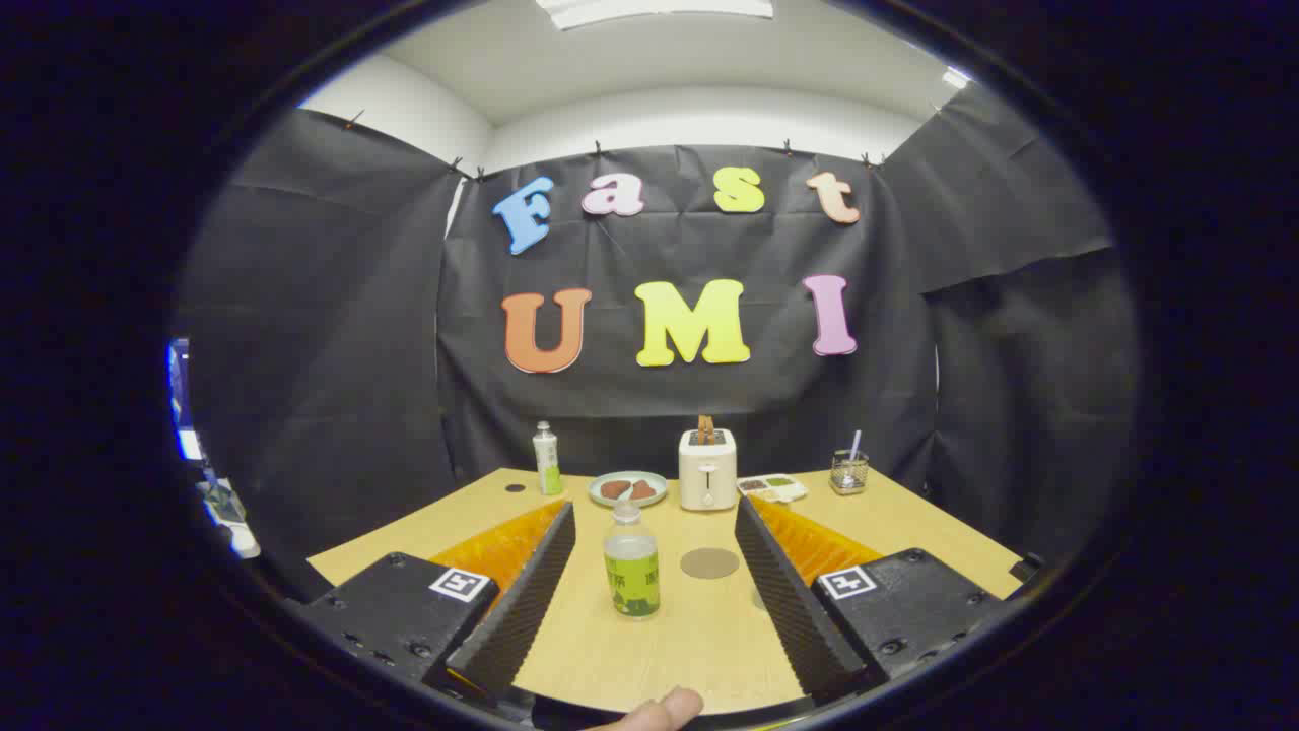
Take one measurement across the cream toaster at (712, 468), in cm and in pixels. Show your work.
True size ≈ 11.6 cm
Endpoints: (679, 470), (736, 468)
Size in the image = √((736 - 679)² + (470 - 468)²) = 57 px
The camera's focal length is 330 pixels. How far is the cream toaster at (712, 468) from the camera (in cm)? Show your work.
Distance = focal length × true size / size in the image = 330 × 11.6 / 57 = 67.2 cm
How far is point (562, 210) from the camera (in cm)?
104.9
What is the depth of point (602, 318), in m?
1.02
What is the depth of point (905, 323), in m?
0.92
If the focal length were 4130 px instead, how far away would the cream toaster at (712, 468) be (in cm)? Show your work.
Distance = focal length × true size / size in the image = 4130 × 11.6 / 57 = 840.5 cm
